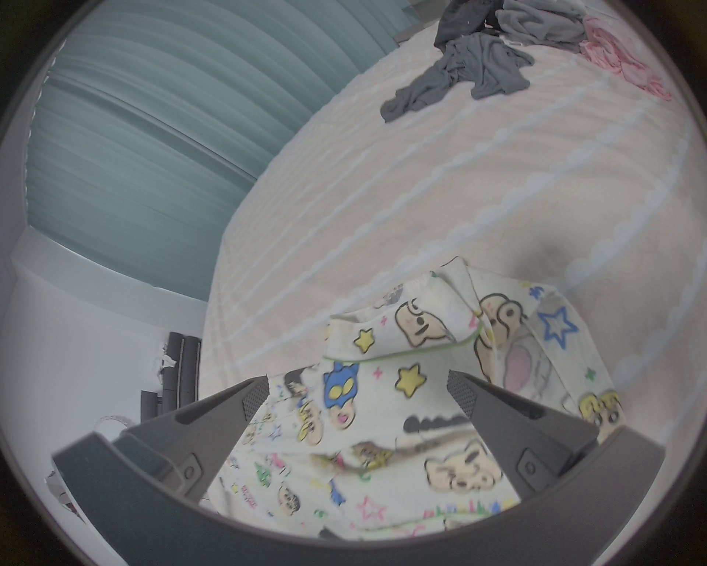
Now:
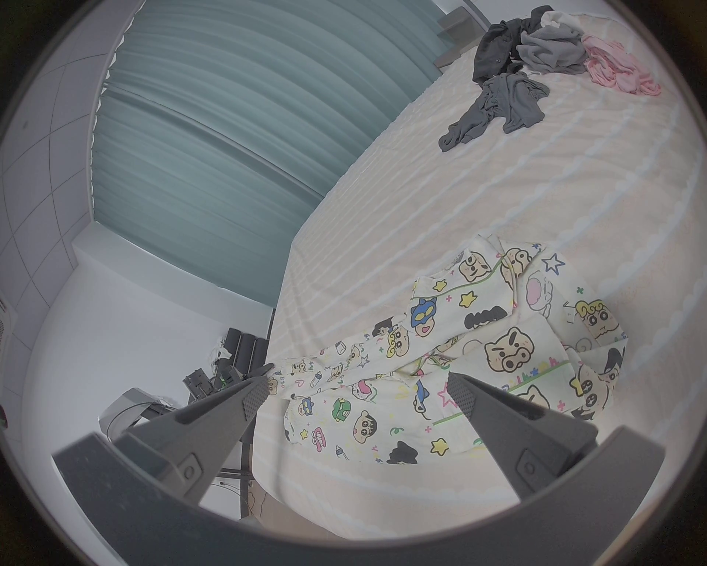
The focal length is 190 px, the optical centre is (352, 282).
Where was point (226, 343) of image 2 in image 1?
[168, 349]
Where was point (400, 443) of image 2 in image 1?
[325, 528]
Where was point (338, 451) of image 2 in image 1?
[269, 514]
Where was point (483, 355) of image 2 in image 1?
[422, 476]
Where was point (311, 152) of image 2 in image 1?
[244, 128]
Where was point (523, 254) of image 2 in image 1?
[512, 310]
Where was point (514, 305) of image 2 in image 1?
hidden
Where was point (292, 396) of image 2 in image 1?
hidden
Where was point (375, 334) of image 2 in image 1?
[286, 387]
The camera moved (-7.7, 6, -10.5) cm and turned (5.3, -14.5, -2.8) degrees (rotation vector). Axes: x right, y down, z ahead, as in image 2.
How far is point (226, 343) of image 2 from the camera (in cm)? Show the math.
Match in image 1: (168, 349)
Lens distortion: too large to triangulate
Estimated depth ≈ 180.7 cm
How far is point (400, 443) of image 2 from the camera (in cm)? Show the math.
Match in image 1: (325, 528)
Lens distortion: too large to triangulate
Estimated depth ≈ 19.4 cm
